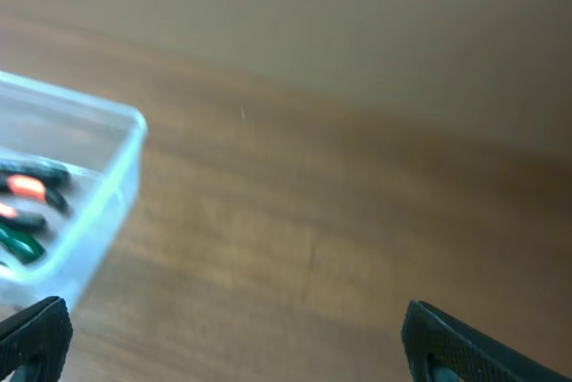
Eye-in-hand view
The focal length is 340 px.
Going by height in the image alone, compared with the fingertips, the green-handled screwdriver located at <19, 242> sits higher.
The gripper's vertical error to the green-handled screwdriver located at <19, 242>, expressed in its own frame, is 0.10 metres down.
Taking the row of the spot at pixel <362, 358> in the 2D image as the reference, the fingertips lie above it.
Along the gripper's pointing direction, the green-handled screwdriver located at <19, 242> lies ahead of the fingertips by 0.19 metres.
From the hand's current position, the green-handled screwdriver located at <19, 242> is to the left.
